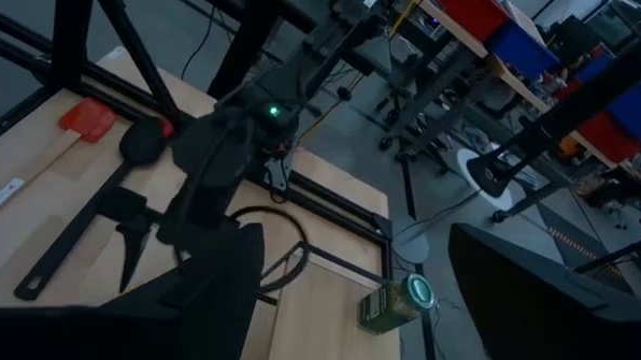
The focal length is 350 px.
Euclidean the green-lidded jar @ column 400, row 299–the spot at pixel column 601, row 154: 100.8 inches
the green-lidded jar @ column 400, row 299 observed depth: 17.0 inches
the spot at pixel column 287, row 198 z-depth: 29.9 inches
